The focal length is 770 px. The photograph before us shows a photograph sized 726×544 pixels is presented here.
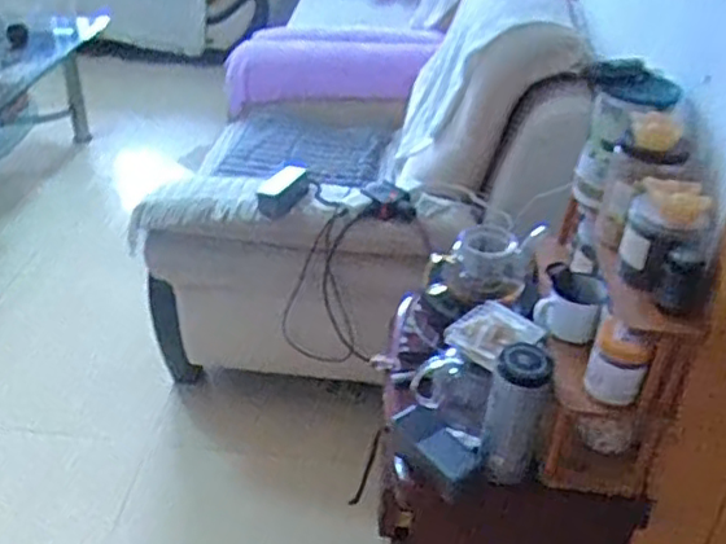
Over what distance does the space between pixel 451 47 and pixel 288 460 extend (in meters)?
0.966

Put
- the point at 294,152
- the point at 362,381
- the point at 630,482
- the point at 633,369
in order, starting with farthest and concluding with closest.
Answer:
1. the point at 294,152
2. the point at 362,381
3. the point at 630,482
4. the point at 633,369

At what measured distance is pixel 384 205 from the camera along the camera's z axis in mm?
1442

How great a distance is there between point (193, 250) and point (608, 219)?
853 mm

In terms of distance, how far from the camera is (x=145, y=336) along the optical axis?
1890mm

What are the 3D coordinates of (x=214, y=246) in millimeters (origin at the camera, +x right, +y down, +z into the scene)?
(-293, -50, 1517)

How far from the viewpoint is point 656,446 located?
0.937 metres

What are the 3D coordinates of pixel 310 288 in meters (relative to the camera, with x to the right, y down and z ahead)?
(-0.103, 0.032, 1.506)

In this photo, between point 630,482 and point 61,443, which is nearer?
point 630,482

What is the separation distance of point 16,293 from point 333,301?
1.068 metres

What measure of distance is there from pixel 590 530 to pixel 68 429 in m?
1.177

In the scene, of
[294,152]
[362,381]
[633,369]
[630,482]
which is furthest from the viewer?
[294,152]

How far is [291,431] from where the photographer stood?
5.491 feet

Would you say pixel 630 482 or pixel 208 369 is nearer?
pixel 630 482

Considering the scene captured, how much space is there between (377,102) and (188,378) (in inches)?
38.63

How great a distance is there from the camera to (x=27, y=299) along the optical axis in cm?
210.5

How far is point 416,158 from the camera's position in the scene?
5.741 ft

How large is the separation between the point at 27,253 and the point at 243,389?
0.930 meters

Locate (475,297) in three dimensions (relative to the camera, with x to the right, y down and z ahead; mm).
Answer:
(165, 37, 1139)

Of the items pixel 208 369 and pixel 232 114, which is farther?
pixel 232 114

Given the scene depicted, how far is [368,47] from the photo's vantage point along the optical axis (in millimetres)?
2076

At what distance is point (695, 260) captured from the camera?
2.825 ft

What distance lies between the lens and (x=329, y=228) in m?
1.462
